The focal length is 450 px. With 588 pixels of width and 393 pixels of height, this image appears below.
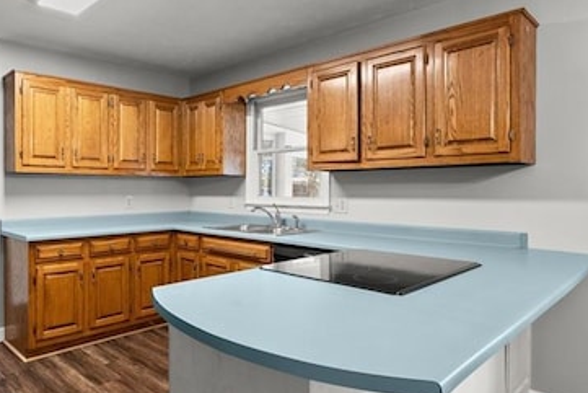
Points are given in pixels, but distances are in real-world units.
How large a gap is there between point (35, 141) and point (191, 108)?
1.52m

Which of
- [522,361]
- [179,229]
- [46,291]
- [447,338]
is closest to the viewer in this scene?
[447,338]

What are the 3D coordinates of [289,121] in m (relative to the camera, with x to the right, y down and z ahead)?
(-0.07, -0.69, 4.19)

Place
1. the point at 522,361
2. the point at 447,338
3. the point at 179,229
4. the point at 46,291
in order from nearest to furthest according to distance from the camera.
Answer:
the point at 447,338 → the point at 522,361 → the point at 46,291 → the point at 179,229

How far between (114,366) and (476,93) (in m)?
2.82

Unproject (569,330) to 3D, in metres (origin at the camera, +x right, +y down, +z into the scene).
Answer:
(1.46, 0.72, 2.67)

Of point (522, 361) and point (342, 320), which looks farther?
point (522, 361)

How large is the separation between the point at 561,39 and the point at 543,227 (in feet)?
3.34

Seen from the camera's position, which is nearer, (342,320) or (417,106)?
(342,320)

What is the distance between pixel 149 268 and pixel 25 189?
1.22 meters

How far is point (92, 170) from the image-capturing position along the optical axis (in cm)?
365

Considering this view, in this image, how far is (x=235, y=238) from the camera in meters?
3.36

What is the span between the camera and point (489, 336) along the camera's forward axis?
111 cm

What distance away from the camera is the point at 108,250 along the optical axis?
3.43 m

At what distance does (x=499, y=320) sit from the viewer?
1.25m

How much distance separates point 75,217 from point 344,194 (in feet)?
7.73

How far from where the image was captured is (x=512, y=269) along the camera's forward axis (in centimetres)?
205

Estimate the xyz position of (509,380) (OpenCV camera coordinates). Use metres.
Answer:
(1.00, 0.87, 2.31)

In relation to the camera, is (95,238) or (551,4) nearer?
(551,4)

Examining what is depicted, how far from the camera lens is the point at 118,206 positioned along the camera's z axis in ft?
13.7

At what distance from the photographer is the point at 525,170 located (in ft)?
9.05

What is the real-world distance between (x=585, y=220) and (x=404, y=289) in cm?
159

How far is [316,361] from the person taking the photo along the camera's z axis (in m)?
0.89
